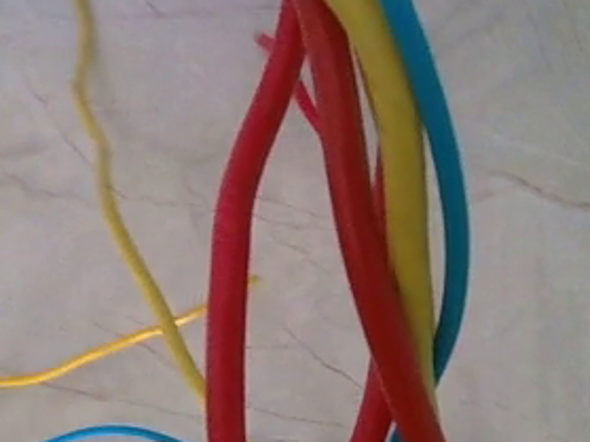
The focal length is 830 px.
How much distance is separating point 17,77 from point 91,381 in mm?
96

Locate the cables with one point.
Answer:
(231, 377)

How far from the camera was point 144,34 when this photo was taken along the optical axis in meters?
0.22

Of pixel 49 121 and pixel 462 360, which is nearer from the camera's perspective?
pixel 462 360

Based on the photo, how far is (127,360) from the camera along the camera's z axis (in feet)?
0.61

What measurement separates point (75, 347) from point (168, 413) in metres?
0.03

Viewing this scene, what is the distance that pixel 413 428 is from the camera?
64mm

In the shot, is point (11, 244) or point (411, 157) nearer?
point (411, 157)

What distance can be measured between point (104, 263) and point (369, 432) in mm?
142

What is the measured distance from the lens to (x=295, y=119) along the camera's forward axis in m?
0.19

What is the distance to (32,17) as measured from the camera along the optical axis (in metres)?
0.24

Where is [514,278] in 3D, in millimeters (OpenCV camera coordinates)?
(41, 11, 157)

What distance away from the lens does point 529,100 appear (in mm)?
170

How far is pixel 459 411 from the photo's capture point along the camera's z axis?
15.2 cm

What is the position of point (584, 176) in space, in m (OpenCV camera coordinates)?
(0.054, -0.008, 0.159)

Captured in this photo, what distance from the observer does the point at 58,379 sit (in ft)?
0.64

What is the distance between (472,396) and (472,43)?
74mm
